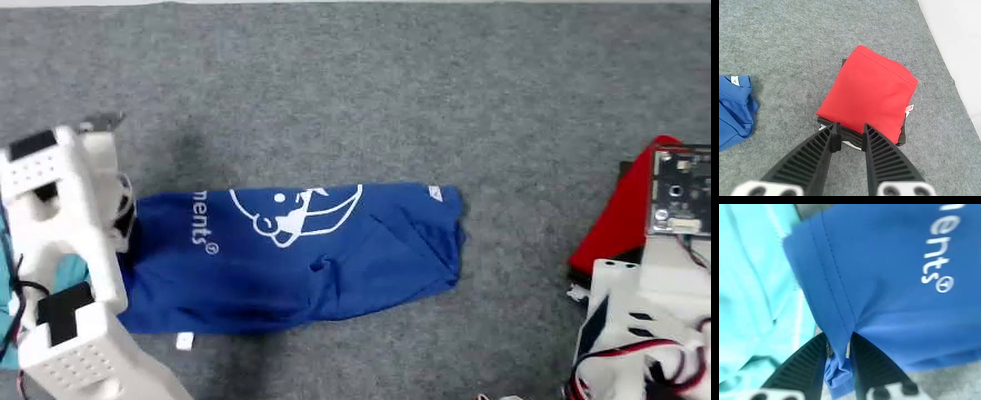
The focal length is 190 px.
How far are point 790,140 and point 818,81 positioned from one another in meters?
0.124

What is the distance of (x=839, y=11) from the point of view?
1.511ft

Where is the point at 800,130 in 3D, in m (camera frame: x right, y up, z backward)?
(-0.083, -0.059, -0.322)

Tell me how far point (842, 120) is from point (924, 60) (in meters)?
0.303

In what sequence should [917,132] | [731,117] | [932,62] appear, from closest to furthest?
[731,117], [917,132], [932,62]

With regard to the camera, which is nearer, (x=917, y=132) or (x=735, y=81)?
(x=735, y=81)

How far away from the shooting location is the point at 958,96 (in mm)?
465

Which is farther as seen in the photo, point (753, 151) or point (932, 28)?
point (932, 28)

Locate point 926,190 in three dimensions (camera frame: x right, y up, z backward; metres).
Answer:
(0.030, -0.037, -0.072)

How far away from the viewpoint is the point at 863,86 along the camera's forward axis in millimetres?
331

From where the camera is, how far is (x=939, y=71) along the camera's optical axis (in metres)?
0.481

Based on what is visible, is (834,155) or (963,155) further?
(963,155)

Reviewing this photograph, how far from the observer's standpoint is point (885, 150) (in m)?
0.102

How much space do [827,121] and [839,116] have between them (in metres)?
0.026

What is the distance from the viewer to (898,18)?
0.514 metres

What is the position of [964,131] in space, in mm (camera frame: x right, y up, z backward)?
(267, -81, -429)

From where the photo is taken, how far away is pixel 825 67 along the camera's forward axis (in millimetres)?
385

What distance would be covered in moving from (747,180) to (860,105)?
205 mm

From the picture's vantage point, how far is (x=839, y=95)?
0.316m

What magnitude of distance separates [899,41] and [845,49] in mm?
153

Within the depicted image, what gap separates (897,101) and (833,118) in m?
0.121

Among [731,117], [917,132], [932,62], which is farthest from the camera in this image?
[932,62]

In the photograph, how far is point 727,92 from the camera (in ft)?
0.974
